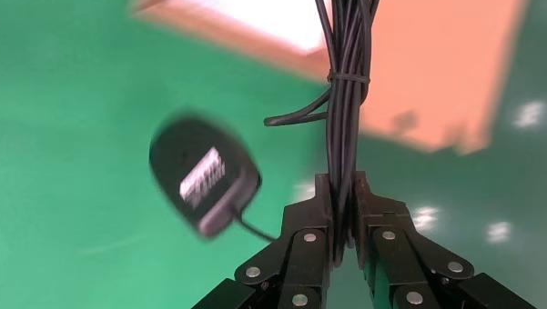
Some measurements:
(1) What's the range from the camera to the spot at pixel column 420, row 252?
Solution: 10.3 cm
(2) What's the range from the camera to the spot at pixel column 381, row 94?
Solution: 38.7 cm
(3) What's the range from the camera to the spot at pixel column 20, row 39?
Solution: 29.4 cm
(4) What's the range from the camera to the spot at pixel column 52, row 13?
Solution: 30.0 cm
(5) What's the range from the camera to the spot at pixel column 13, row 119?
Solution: 29.8 cm
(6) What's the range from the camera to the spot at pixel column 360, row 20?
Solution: 12.8 cm
